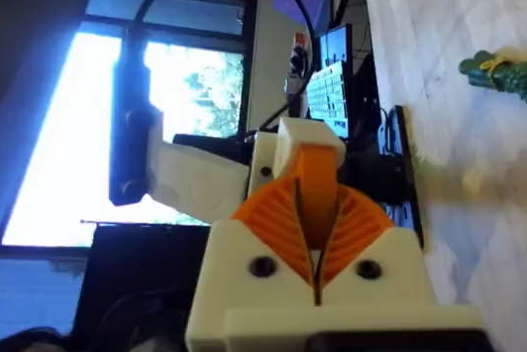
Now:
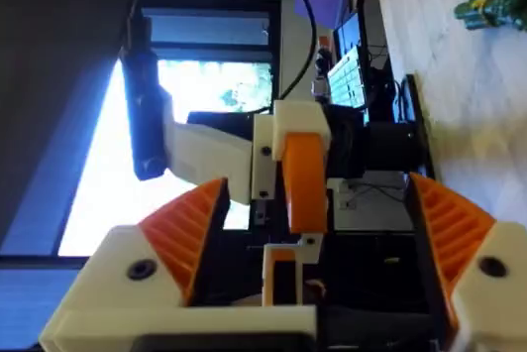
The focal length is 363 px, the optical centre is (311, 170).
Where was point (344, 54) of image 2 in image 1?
[325, 63]
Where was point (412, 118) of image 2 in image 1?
[399, 152]
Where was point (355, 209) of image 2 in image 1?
hidden
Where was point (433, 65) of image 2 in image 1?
[425, 102]
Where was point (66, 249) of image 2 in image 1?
[11, 238]
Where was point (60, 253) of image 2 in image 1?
[4, 242]
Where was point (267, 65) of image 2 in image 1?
[239, 56]
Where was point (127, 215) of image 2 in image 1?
[80, 204]
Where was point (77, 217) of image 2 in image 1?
[23, 203]
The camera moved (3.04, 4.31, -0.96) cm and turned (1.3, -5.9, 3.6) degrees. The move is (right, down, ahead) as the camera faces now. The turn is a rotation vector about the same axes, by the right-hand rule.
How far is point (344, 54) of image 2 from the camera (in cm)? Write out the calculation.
Same point in image 1: (325, 63)
Lens distortion: small
With the camera's turn undone = (325, 63) rotated by (-1.3, 5.9, -3.6) degrees = (356, 69)
Shift in y = 69 - 54 = 15 px
Pixels from centre = 69 - 170 = -101 px
Depth = (focal length × move down - pixels from centre × move ahead) / shift = (363 × 4.31 - (-101) × (-0.96)) / 15 = (1564.53 - 96.96) / 15 = 1467.57 / 15 = 97.8 cm
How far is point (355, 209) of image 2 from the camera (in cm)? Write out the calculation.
Same point in image 1: hidden, so can't triangulate
Depth ≈ 234.7 cm
